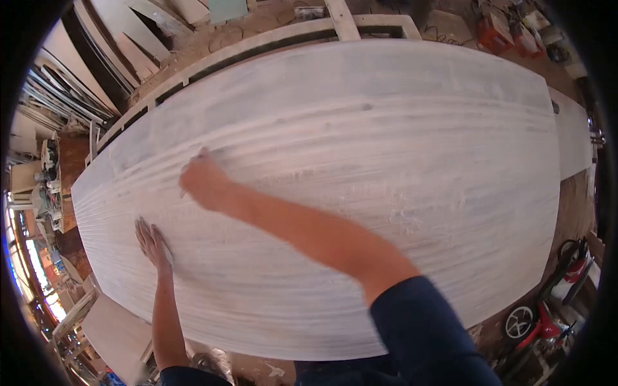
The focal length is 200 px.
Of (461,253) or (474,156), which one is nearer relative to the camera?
(474,156)

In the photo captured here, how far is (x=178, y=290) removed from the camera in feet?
1.30

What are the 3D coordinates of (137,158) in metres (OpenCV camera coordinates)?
(-0.460, -0.095, 0.377)

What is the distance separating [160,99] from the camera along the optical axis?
397 mm

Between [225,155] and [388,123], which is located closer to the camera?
[388,123]

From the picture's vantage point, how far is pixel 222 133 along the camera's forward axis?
1.063ft

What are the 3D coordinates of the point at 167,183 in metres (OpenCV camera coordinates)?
(-0.317, -0.024, 0.362)

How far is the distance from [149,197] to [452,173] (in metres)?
0.67

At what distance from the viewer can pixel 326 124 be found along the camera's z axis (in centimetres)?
30.0

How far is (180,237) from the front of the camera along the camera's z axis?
1.237ft

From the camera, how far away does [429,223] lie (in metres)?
0.30

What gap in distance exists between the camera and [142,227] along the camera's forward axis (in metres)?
0.38

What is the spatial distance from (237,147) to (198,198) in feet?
0.37

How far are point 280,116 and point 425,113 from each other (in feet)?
0.81

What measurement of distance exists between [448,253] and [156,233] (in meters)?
0.66

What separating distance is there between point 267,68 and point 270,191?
0.22 meters

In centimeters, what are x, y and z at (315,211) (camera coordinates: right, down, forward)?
(0.9, 2.3, 26.4)

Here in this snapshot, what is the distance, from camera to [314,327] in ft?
1.18

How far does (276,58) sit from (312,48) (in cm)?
6.5

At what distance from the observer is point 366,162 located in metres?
0.30
